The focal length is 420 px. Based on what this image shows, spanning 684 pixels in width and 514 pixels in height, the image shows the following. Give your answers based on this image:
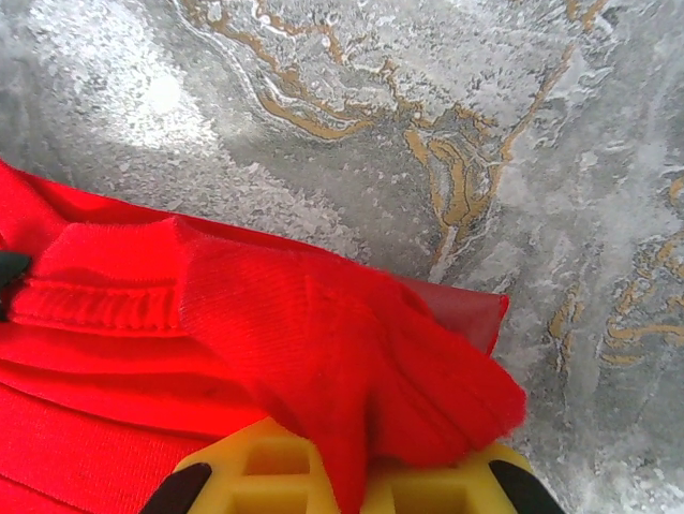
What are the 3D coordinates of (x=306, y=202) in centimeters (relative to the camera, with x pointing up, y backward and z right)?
(1.5, -11.7, -1.0)

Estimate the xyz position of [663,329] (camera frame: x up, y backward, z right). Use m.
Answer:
(-0.016, -0.093, 0.072)

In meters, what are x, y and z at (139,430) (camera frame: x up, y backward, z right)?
(-0.041, -0.099, -0.048)

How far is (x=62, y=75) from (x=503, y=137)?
5.66 inches

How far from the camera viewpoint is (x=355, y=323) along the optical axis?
0.06 meters

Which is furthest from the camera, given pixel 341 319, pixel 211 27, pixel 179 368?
pixel 211 27

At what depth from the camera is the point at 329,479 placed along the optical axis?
0.06 metres

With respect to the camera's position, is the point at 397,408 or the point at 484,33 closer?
the point at 397,408

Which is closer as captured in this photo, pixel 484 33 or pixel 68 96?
pixel 484 33

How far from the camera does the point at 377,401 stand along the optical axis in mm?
65

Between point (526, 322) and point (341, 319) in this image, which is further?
point (526, 322)

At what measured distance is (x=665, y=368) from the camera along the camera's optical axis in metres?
0.09

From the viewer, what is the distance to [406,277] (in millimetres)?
106

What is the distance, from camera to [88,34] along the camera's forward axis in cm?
13.7

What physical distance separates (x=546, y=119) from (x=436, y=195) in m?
0.03

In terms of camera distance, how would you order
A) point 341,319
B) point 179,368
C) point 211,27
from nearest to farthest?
point 341,319 → point 179,368 → point 211,27

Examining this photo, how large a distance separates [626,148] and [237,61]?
0.10 m

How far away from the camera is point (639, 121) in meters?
0.09

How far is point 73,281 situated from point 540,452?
4.63 inches

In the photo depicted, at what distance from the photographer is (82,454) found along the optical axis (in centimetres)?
10.4

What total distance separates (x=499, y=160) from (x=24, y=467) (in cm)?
14.6

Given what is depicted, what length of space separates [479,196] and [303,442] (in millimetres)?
70

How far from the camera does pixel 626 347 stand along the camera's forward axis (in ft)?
0.31
